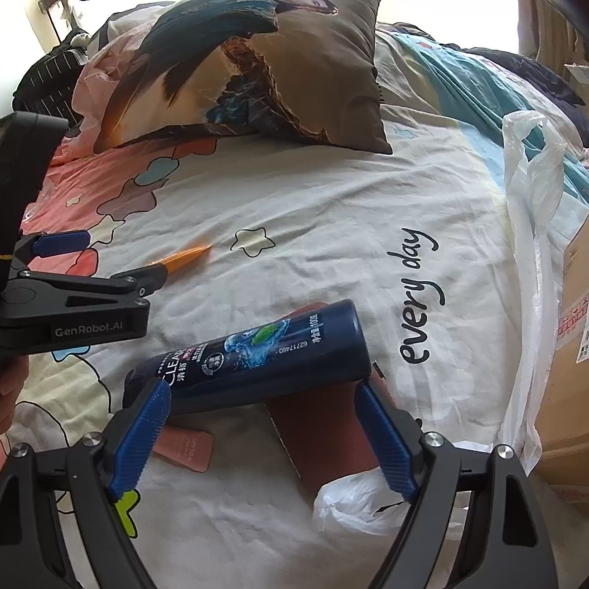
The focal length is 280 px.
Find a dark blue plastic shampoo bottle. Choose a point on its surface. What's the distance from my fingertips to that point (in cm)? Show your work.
Where the fingertips would meet: at (264, 386), depth ~ 12.9 cm
Dark blue plastic shampoo bottle: at (317, 348), depth ~ 10.9 cm
Ahead = object depth - fingertip depth = 10.9 - 12.9 = -2.0 cm
Right of the fingertips ~ 2.1 cm
Down from the fingertips ~ -2.1 cm
Straight-line distance = sqrt(ahead**2 + right**2 + down**2) = sqrt((-2.0)**2 + 2.1**2 + (-2.1)**2) = 3.6 cm
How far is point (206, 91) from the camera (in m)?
0.234
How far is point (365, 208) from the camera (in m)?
0.213
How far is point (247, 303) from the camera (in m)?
0.185
